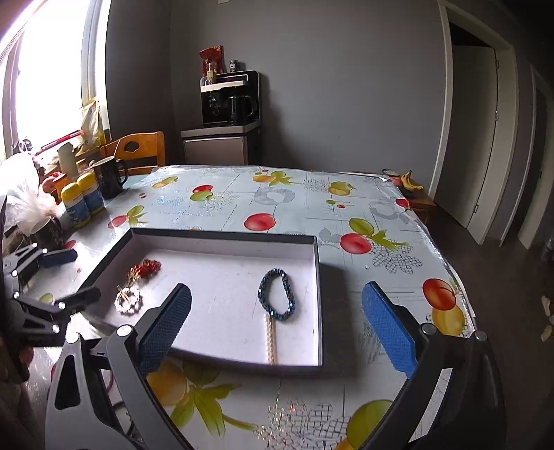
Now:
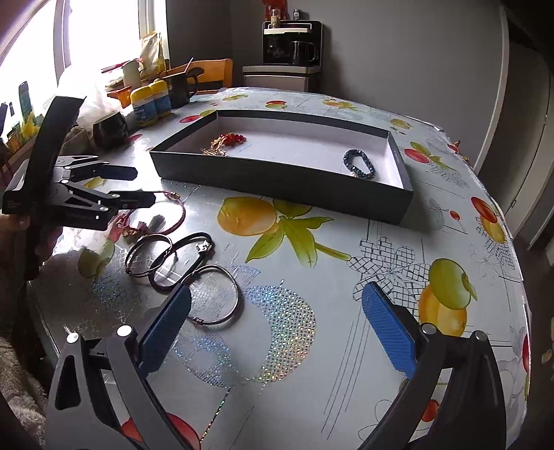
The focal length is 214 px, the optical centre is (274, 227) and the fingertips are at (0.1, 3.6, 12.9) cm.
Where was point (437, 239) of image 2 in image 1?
[364, 381]
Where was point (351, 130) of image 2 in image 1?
[272, 242]
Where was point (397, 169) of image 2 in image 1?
[317, 306]
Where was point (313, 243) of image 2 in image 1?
[221, 415]
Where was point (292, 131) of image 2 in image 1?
[210, 249]
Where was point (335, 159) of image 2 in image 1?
[250, 292]
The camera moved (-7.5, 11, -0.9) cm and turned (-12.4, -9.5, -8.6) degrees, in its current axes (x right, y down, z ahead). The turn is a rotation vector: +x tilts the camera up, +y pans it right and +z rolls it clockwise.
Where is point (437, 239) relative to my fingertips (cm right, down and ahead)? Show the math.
Same point in image 1: (364, 381)
Lens distortion: too large to triangulate
Depth by eye ≈ 17.1 cm
Right of the camera ≈ 16.6 cm
Down from the camera ≈ 1.3 cm
Offset = (right, down, depth) − fingertips = (16.6, 1.3, 17.1) − (0.1, 3.6, 12.9) = (16.5, -2.3, 4.2) cm
Would closing now pinch that exact spot? no
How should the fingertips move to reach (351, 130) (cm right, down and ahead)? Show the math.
Same point in image 1: (272, 242)
Lens distortion: too large to triangulate
Depth by eye ≈ 28.5 cm
Right of the camera ≈ 11.8 cm
Down from the camera ≈ -14.7 cm
Offset = (right, down, depth) − fingertips = (11.8, -14.7, 28.5) − (0.1, 3.6, 12.9) = (11.7, -18.3, 15.6) cm
Would closing now pinch that exact spot? no
